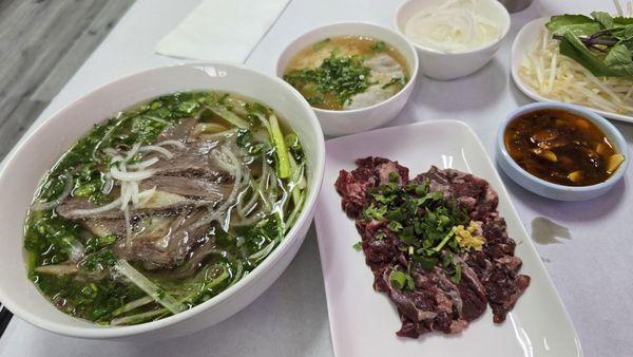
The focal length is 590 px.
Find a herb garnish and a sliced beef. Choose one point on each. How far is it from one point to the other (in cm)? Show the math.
Herb garnish: pixel (419, 225), depth ≈ 38.8 cm
Sliced beef: pixel (435, 282), depth ≈ 36.9 cm
Gap across the image ≈ 3.5 cm
Depth gap = 38.8 - 36.9 = 1.9 cm
Distance = √(gap across the image² + depth gap²) = √(3.5² + 1.9²) = 4.0 cm
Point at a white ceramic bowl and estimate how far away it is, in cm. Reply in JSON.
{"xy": [362, 114], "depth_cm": 43.6}
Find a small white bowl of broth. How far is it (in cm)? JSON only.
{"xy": [351, 74], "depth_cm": 48.9}
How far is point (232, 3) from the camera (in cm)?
60.0
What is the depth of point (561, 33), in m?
0.490
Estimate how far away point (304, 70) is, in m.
0.496
